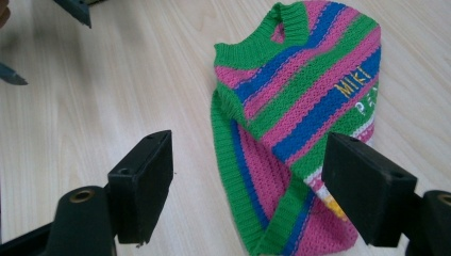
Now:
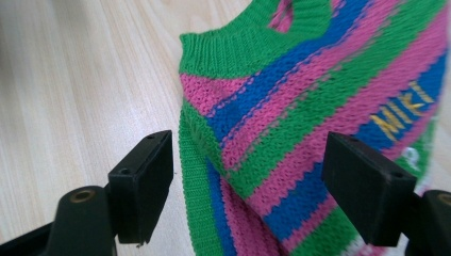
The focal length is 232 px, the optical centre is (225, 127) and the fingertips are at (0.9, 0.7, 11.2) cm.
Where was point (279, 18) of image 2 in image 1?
[275, 37]
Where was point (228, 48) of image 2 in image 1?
[245, 51]
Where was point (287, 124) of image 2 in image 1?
[284, 95]
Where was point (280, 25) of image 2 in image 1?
[276, 41]
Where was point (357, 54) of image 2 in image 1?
[325, 53]
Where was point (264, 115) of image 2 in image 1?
[269, 91]
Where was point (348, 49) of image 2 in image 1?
[319, 51]
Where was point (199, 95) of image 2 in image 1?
[228, 76]
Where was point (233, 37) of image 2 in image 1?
[248, 45]
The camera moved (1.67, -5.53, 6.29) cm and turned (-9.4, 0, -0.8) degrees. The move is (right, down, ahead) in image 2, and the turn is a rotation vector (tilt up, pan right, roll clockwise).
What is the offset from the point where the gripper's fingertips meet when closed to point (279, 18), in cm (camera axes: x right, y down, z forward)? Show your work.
In image 1: (275, 37)
Lens distortion: small
Corrected for the turn = (275, 37) rotated by (9.4, 0, 0.8) degrees = (281, -9)
Parallax in y = -9 - 18 = -27 px
Pixels from centre = -9 - 127 = -136 px
Depth = (focal length · move down - pixels from centre · move ahead) / parallax = (232 · (-5.53) - (-136) · 6.29) / (-27) = (-1282.96 - (-855.44)) / (-27) = -427.52 / (-27) = 15.8 cm
Right of the camera = (x - centre x) · depth / focal length = (279 - 225) · 15.8 / 232 = 3.7 cm
Down from the camera = (y - centre y) · depth / focal length = (18 - 127) · 15.8 / 232 = -7.4 cm
Offset = (right, down, depth) - fingertips = (3.7, -7.4, 15.8) - (0.9, 0.7, 11.2) = (2.8, -8.1, 4.6) cm
If I closed now, would that point be between the fingertips? no
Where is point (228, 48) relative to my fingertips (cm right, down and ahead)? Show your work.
In image 1: (245, 51)
Lens distortion: small
Corrected for the turn = (245, 51) rotated by (9.4, 0, 0.8) degrees = (248, 6)
Parallax in y = 6 - 48 = -42 px
Pixels from centre = 6 - 127 = -121 px
Depth = (focal length · move down - pixels from centre · move ahead) / parallax = (232 · (-5.53) - (-121) · 6.29) / (-42) = (-1282.96 - (-761.09)) / (-42) = -521.87 / (-42) = 12.4 cm
Right of the camera = (x - centre x) · depth / focal length = (228 - 225) · 12.4 / 232 = 0.2 cm
Down from the camera = (y - centre y) · depth / focal length = (48 - 127) · 12.4 / 232 = -4.2 cm
Offset = (right, down, depth) - fingertips = (0.2, -4.2, 12.4) - (0.9, 0.7, 11.2) = (-0.7, -4.9, 1.2) cm
If I closed now, would that point be between the fingertips? no
